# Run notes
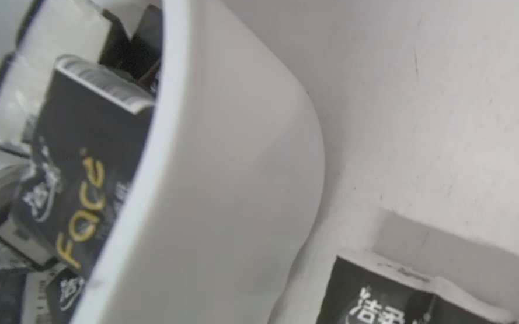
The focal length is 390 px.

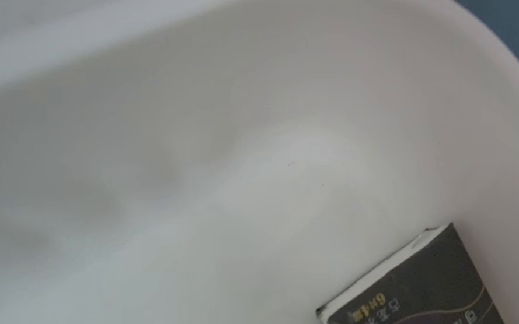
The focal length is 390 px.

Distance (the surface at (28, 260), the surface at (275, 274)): 2 inches
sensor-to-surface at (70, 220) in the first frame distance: 4 inches
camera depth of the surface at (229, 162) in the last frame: 5 inches
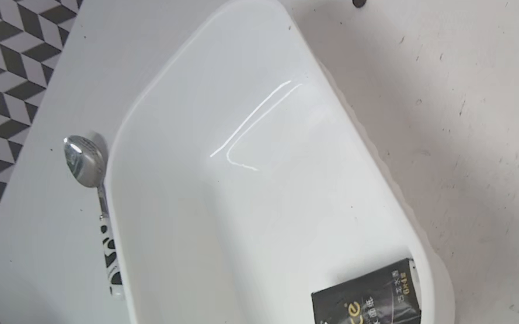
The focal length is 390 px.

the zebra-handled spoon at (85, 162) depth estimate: 17 inches
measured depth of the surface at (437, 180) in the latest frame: 8 inches
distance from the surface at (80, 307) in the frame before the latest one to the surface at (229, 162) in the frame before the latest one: 2 inches
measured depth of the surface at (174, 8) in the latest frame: 17 inches
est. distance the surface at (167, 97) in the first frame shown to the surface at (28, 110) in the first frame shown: 3 inches
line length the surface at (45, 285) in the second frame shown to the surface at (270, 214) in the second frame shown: 2 inches
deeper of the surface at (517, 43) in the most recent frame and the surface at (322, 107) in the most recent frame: the surface at (322, 107) in the most recent frame
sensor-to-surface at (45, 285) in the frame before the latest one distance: 4 inches
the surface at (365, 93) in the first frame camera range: 5 inches
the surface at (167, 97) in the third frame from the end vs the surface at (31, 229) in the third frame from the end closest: the surface at (167, 97) in the third frame from the end
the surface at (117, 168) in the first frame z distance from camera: 4 inches
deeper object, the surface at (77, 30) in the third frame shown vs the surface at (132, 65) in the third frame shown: the surface at (77, 30) in the third frame shown
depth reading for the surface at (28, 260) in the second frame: 4 inches
